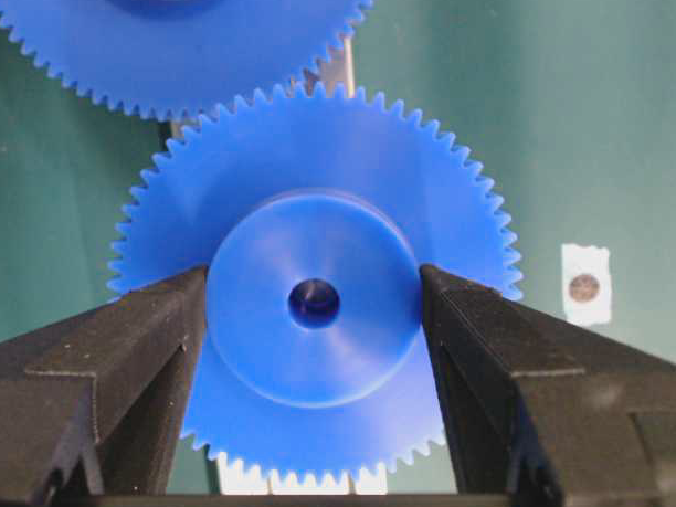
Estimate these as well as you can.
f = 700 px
Prompt: Looking at this photo, what's the depth of pixel 399,127? In mm, please. Answer in JSON.
Response: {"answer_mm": 162}

Prompt: Locate a small gear and estimate the distance from the camera (mm). Answer in JSON.
Response: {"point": [320, 180], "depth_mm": 164}

Prompt: Can you measure pixel 451,341 to pixel 400,355? In mm, please. Answer in JSON.
Response: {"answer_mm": 27}

